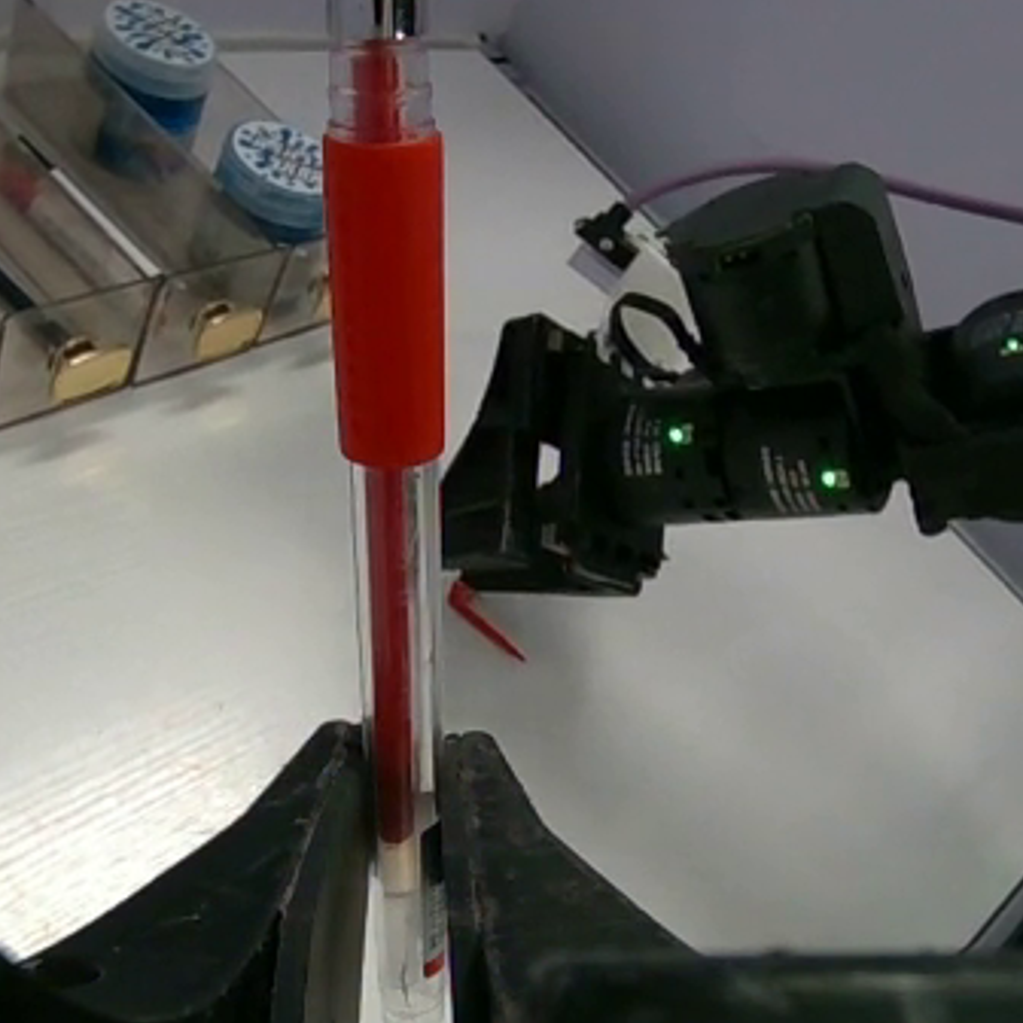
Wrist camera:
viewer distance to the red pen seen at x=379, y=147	96 millimeters
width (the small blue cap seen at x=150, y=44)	57 millimeters
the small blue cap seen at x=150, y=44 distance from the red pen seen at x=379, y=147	592 millimeters
